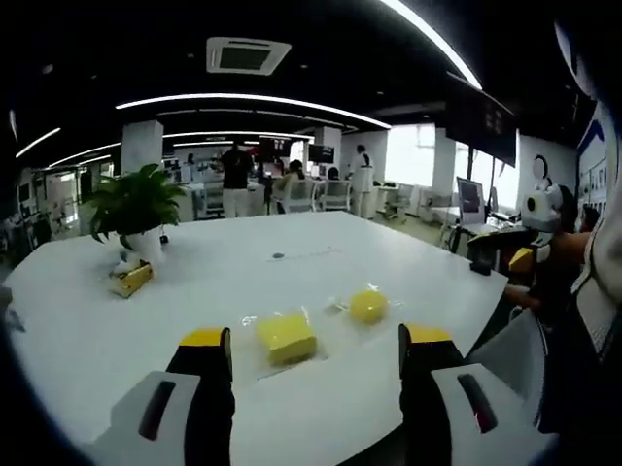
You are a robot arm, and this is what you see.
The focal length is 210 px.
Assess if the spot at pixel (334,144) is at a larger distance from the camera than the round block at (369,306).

yes

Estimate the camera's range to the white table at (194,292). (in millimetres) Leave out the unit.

438

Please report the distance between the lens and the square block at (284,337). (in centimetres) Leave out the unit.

29.8

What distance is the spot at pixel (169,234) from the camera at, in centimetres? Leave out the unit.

80.7

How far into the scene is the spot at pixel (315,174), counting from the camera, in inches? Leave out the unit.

159.2

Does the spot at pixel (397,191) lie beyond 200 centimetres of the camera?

yes

